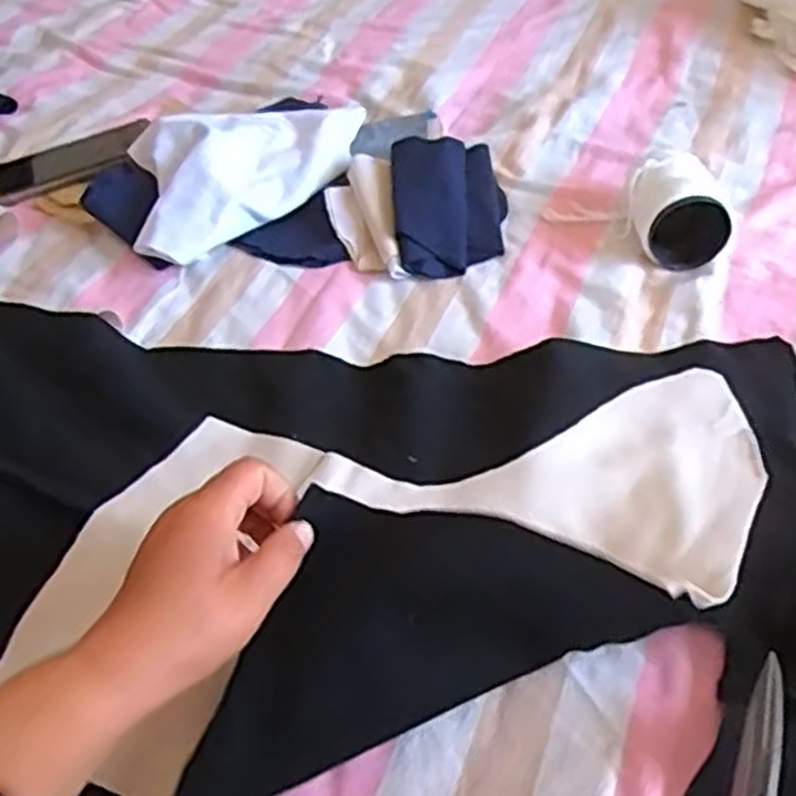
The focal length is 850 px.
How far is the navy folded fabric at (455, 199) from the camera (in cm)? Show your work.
Opposite edges: (448, 137), (448, 277)
True span ~ 11.7 cm
Span in pixels = 277 - 137 = 140 px
Depth = focal length * true span / span in pixels = 850 * 11.7 / 140 = 71.0 cm
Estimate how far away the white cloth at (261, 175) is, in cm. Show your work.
Opposite edges: (128, 151), (354, 139)
True span ~ 19.9 cm
Span in pixels = sqrt((354 - 128)**2 + (151 - 139)**2) = 226 px
Depth = focal length * true span / span in pixels = 850 * 19.9 / 226 = 74.8 cm
